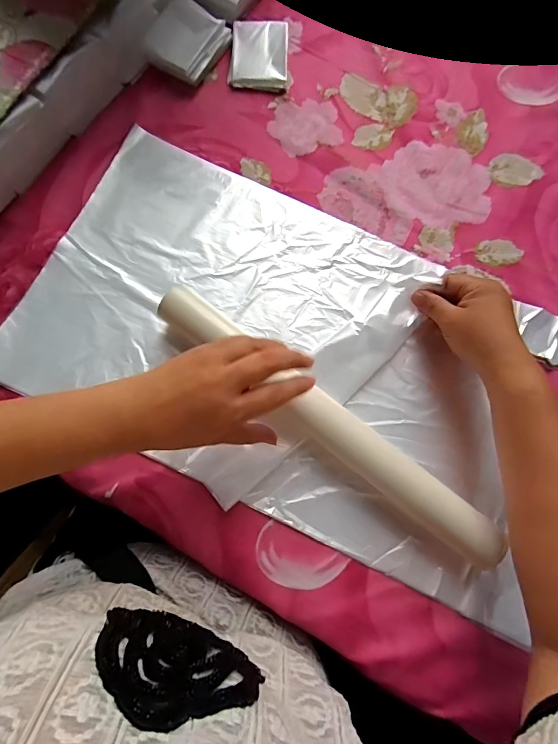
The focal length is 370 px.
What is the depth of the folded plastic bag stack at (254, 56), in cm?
44.2
